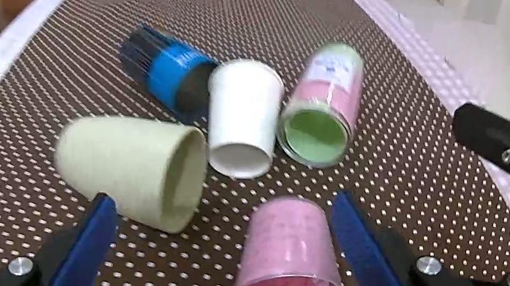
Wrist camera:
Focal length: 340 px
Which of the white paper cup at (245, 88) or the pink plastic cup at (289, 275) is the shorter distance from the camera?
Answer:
pink plastic cup
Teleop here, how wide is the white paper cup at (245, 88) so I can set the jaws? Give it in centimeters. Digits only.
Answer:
5.8
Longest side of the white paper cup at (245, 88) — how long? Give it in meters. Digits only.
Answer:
0.107
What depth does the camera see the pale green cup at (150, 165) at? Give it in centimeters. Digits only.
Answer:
21.0
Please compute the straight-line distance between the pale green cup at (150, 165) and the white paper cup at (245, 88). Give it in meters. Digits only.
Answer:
0.122
